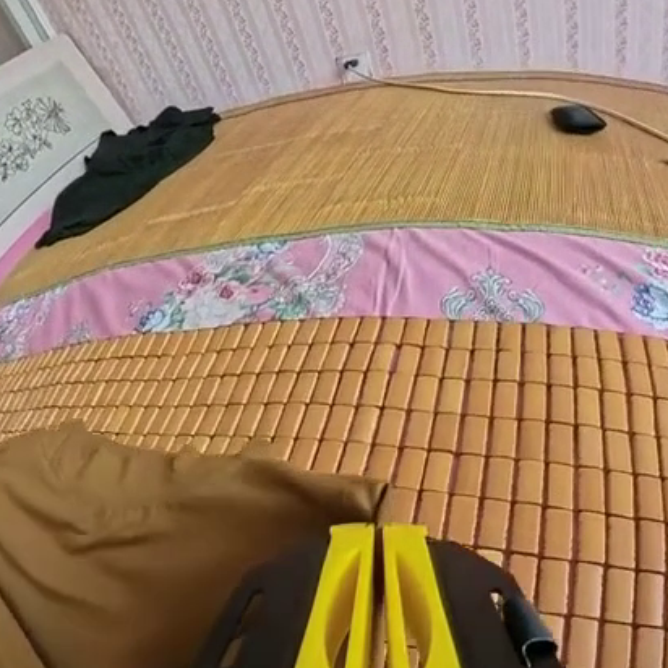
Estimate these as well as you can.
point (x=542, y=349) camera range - 36.7 cm
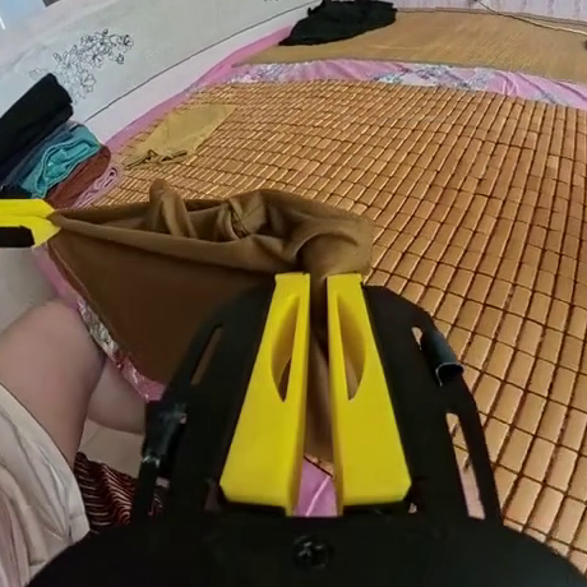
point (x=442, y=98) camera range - 63.6 cm
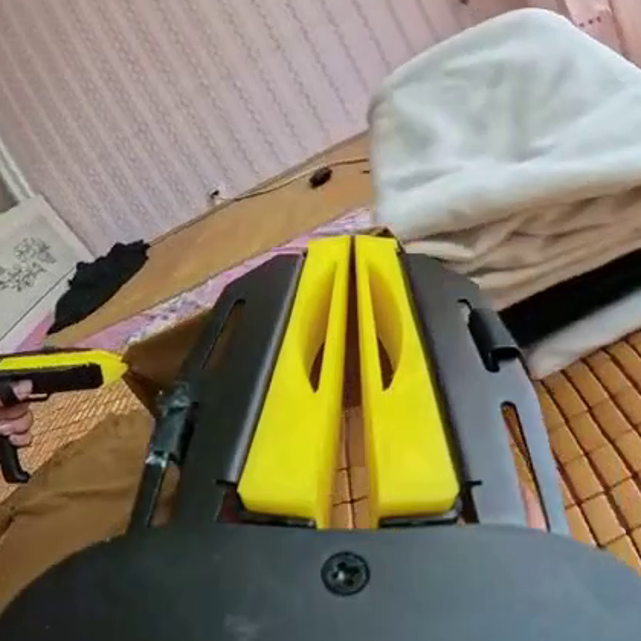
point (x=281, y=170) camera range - 167.0 cm
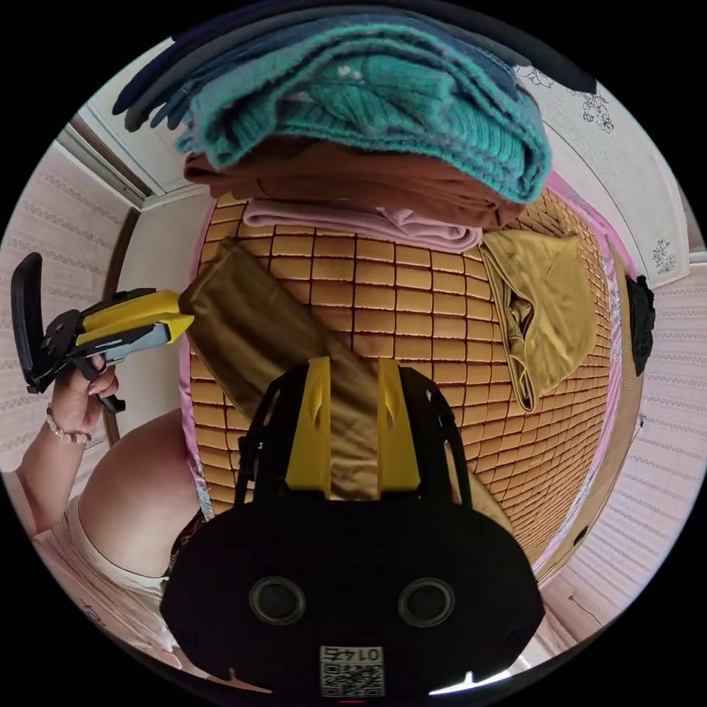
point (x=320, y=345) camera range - 24.2 cm
